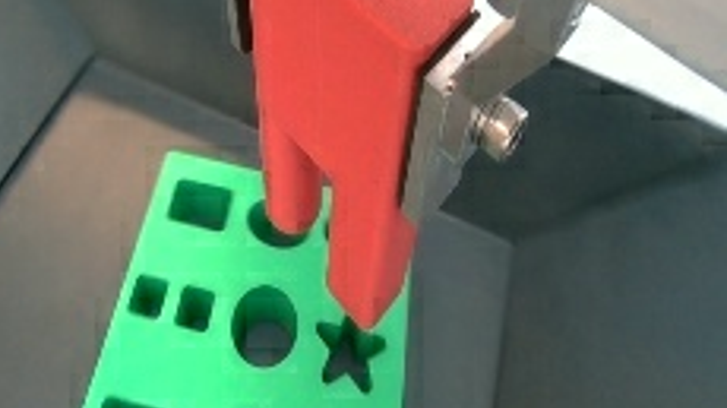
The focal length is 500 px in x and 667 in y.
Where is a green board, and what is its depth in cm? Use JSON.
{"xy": [235, 403], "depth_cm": 36.4}
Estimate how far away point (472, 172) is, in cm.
47.7
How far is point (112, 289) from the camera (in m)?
0.450
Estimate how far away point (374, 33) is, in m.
0.108
